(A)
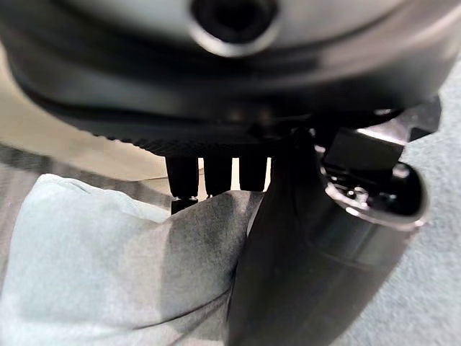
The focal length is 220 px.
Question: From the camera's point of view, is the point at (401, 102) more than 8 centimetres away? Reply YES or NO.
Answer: NO

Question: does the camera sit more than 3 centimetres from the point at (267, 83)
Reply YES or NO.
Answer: YES

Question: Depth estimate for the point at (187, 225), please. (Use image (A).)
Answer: Around 8.9 centimetres

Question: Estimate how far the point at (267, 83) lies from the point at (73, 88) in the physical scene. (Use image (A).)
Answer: Around 4.6 centimetres

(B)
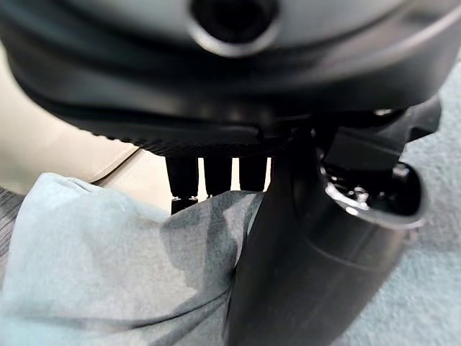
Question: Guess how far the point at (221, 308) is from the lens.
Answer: Around 8.5 centimetres

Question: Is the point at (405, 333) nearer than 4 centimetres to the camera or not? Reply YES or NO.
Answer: NO

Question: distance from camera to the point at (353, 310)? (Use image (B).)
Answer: Around 6.5 centimetres

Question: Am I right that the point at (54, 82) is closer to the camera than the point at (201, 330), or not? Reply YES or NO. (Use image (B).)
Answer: YES

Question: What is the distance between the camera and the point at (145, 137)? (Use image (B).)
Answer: Around 6.3 centimetres

